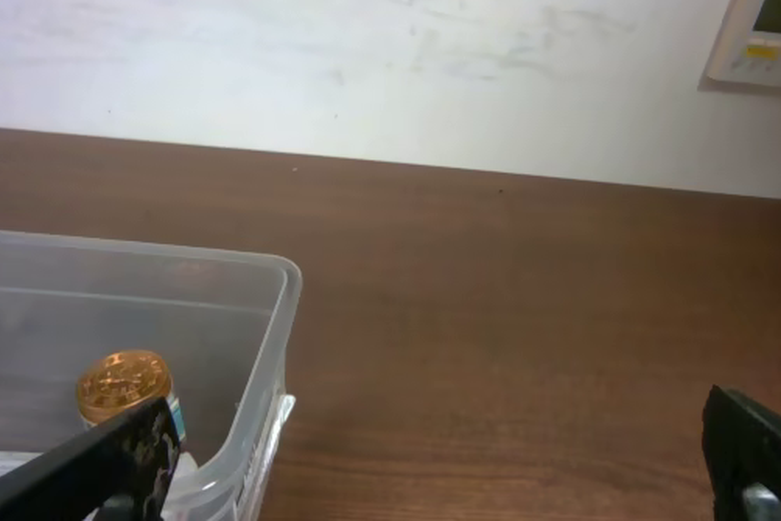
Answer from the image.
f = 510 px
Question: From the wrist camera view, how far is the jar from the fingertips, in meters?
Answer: 0.201 metres

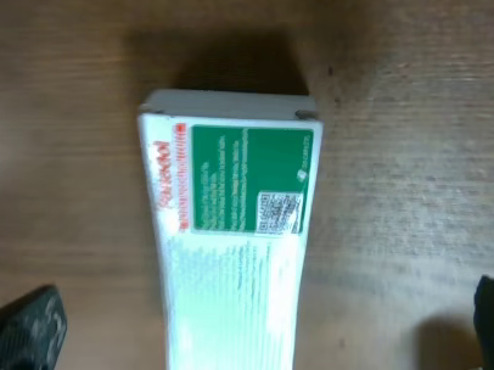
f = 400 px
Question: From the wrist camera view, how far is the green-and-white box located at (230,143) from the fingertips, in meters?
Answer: 0.043 metres

